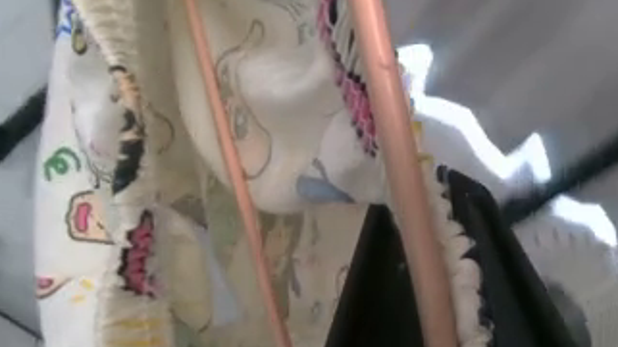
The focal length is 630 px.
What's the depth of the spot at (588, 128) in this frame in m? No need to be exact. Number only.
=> 1.3
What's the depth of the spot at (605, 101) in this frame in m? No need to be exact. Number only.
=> 1.2
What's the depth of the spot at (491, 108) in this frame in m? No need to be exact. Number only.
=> 1.4
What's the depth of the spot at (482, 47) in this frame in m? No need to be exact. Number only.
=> 1.3
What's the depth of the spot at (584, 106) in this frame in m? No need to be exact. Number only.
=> 1.2
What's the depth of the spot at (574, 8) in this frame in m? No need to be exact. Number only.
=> 1.1
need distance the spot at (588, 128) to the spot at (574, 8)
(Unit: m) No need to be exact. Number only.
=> 0.3
